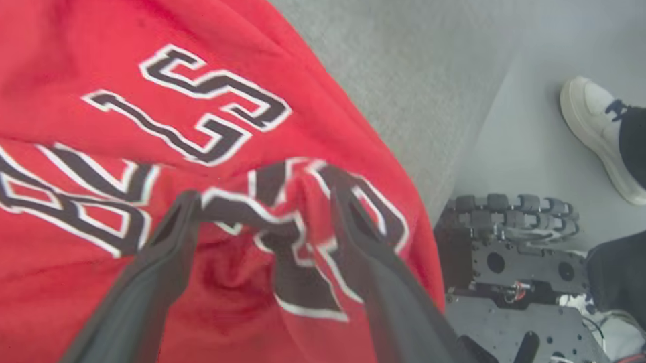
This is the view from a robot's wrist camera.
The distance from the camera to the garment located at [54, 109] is 0.123 meters.
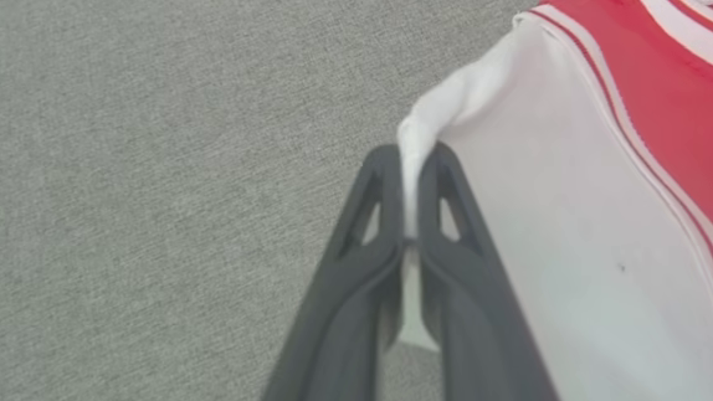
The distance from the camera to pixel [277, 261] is 0.254 meters.
